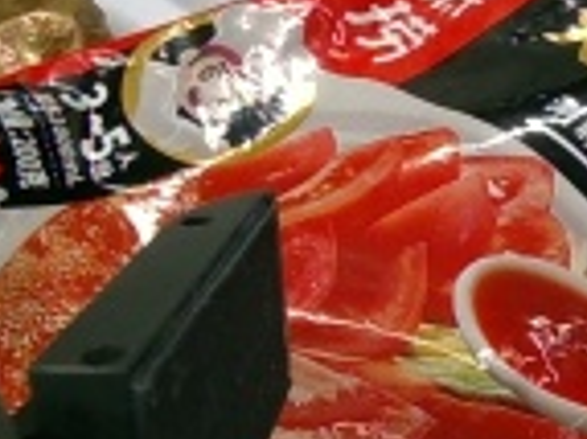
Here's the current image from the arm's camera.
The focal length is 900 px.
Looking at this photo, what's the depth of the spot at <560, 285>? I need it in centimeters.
14.7cm.
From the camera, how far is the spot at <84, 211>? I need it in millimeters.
176mm.
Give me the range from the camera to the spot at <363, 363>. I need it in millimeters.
144mm.
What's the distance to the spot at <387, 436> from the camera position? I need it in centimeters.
13.0cm.
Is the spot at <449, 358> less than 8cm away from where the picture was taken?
No.
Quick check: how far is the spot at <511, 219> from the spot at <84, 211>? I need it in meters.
0.078m.
